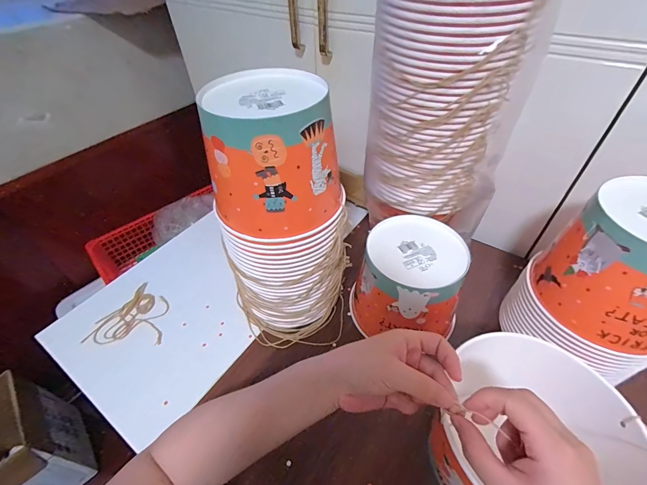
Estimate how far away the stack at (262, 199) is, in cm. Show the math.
Endpoints: (256, 69), (300, 328)
Actual span ≈ 33.7 cm
Span in the image = √((300 − 256)² + (328 − 69)²) = 263 px
Focal length ≈ 320 px
Distance from the camera = focal length × actual span / span in the image = 320 × 33.7 / 263 = 41.0 cm
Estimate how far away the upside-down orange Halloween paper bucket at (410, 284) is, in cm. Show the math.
Endpoints: (412, 214), (412, 330)
Actual span ≈ 16.6 cm
Span in the image = 330 − 214 = 116 px
Distance from the camera = focal length × actual span / span in the image = 320 × 16.6 / 116 = 45.8 cm
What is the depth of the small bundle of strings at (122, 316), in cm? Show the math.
Endpoints: (80, 341), (147, 286)
Actual span ≈ 13.7 cm
Span in the image = √((147 − 80)² + (341 − 286)²) = 87 px
Distance from the camera = focal length × actual span / span in the image = 320 × 13.7 / 87 = 50.4 cm
